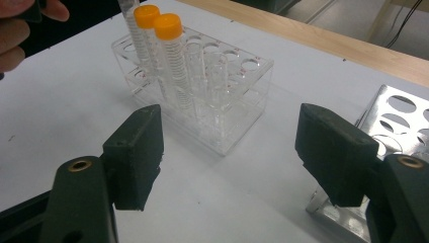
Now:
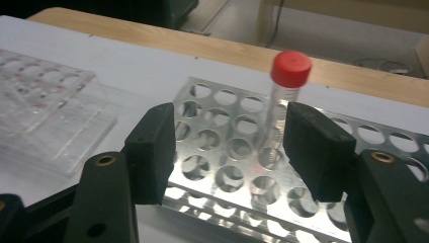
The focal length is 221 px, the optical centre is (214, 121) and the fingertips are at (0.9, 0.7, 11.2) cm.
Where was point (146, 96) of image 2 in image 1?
[291, 92]
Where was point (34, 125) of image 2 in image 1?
[226, 104]
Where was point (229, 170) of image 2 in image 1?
out of view
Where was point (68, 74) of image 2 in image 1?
[247, 59]
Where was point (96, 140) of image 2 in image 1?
[246, 128]
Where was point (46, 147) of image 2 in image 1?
[223, 126]
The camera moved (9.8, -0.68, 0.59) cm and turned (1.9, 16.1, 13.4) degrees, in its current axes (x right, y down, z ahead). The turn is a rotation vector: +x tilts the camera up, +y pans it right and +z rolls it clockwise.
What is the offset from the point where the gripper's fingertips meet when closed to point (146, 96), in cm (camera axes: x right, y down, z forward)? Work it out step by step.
In image 1: (291, 92)
Lens distortion: small
Corrected for the turn = (291, 92) rotated by (-1.9, -16.1, -13.4) degrees = (219, 92)
Disparity in x = 219 - 146 = 73 px
Pixels from centre = 219 - 214 = 5 px
Depth = (focal length × move right - pixels from centre × move ahead) / disparity = (221 × 9.8 - 5 × 0.59) / 73 = (2165.8 - 2.95) / 73 = 2162.85 / 73 = 29.6 cm
Right of the camera = (x - centre x) × depth / focal length = (146 - 214) × 29.6 / 221 = -9.1 cm
Down from the camera = (y - centre y) × depth / focal length = (96 - 121) × 29.6 / 221 = -3.3 cm
Offset = (right, down, depth) - fingertips = (-9.1, -3.3, 29.6) - (0.9, 0.7, 11.2) = (-10.0, -4.0, 18.4) cm
Between the fingers? no
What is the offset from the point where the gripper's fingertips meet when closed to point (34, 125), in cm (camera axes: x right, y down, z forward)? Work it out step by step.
In image 1: (226, 104)
Lens distortion: small
Corrected for the turn = (226, 104) rotated by (-1.9, -16.1, -13.4) degrees = (160, 116)
Disparity in x = 160 - 34 = 126 px
Pixels from centre = 160 - 214 = -54 px
Depth = (focal length × move right - pixels from centre × move ahead) / disparity = (221 × 9.8 - (-54) × 0.59) / 126 = (2165.8 - (-31.86)) / 126 = 2197.66 / 126 = 17.4 cm
Right of the camera = (x - centre x) × depth / focal length = (34 - 214) × 17.4 / 221 = -14.2 cm
Down from the camera = (y - centre y) × depth / focal length = (125 - 121) × 17.4 / 221 = 0.3 cm
Offset = (right, down, depth) - fingertips = (-14.2, 0.3, 17.4) - (0.9, 0.7, 11.2) = (-15.1, -0.4, 6.2) cm
Between the fingers? no
